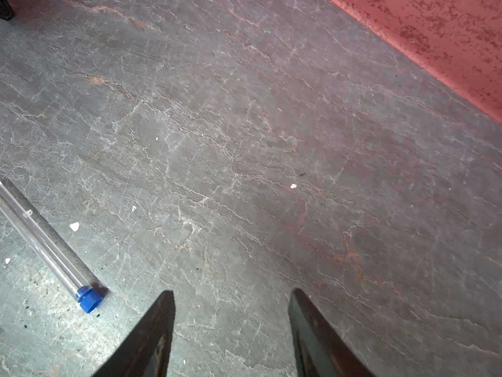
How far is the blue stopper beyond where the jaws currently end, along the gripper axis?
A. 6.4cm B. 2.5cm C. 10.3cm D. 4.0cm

A

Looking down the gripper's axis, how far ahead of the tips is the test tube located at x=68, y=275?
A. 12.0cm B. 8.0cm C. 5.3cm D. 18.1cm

B

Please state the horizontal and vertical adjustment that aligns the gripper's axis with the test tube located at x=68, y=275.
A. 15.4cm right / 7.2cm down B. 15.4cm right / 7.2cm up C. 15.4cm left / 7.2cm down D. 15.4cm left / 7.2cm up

C

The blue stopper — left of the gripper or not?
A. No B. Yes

B

